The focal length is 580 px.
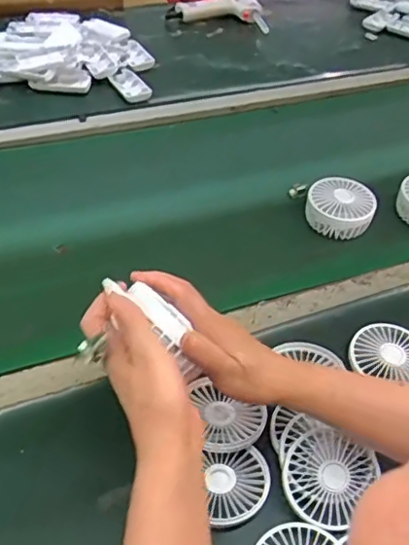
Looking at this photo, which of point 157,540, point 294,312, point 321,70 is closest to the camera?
point 157,540

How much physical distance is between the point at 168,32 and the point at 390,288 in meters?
0.762

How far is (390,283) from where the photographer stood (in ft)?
2.278

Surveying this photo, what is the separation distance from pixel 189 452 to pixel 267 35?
3.208ft

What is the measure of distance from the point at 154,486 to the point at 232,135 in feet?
2.255

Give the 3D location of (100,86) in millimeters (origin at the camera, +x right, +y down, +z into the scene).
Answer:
(-171, -305, 984)

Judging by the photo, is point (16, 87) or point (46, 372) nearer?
point (46, 372)

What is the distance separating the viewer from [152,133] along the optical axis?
934 mm

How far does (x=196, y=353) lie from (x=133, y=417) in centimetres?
6.6

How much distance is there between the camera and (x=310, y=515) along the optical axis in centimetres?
49.8

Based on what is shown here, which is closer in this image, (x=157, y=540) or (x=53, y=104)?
(x=157, y=540)

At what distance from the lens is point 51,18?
1144 mm

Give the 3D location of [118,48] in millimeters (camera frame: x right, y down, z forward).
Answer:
(-153, -395, 1061)

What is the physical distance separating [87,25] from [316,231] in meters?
0.636

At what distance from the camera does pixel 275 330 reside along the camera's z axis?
0.612m

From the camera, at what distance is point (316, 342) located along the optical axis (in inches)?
24.07

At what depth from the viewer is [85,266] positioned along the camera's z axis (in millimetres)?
728

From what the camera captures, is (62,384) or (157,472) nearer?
(157,472)

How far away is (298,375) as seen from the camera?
1.480 feet

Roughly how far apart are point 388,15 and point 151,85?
589 mm

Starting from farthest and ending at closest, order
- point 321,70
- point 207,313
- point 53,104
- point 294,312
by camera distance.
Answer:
point 321,70
point 53,104
point 294,312
point 207,313

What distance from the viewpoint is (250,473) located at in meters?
0.517

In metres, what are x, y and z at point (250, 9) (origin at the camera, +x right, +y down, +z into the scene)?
(0.094, -0.531, 1.213)
